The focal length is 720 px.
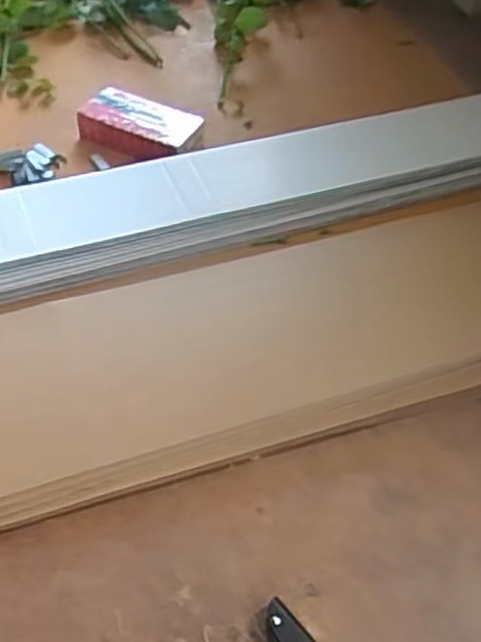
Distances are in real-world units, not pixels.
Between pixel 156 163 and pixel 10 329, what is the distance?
0.282 meters

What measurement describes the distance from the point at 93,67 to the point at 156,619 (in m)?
0.803

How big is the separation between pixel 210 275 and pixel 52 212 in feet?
0.706

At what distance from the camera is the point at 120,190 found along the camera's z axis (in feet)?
2.861

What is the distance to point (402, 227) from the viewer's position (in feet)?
2.741

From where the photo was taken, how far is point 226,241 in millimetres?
832

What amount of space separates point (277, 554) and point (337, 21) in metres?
0.930

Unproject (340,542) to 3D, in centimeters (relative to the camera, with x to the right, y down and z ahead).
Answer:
(8.6, 19.1, 60.7)

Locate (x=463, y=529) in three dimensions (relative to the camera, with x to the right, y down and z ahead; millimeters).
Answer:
(196, 183, 618)

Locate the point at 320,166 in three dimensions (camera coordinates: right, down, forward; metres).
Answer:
(0.100, -0.192, 0.927)

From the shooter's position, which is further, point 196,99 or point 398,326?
point 196,99

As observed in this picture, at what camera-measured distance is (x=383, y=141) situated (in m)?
0.953

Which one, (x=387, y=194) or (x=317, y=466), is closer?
(x=317, y=466)

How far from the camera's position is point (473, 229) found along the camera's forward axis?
33.37 inches

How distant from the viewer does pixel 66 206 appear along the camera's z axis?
86.5 centimetres

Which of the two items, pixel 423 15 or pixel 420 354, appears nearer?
pixel 420 354

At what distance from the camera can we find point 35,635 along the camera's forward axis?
1.785ft

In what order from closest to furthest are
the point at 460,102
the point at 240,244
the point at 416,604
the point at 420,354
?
1. the point at 416,604
2. the point at 420,354
3. the point at 240,244
4. the point at 460,102

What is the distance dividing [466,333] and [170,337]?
0.989 ft

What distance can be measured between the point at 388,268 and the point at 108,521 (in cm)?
39.5

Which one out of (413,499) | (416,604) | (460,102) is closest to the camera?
(416,604)

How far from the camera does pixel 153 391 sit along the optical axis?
0.678 m

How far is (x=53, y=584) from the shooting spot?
0.568 meters
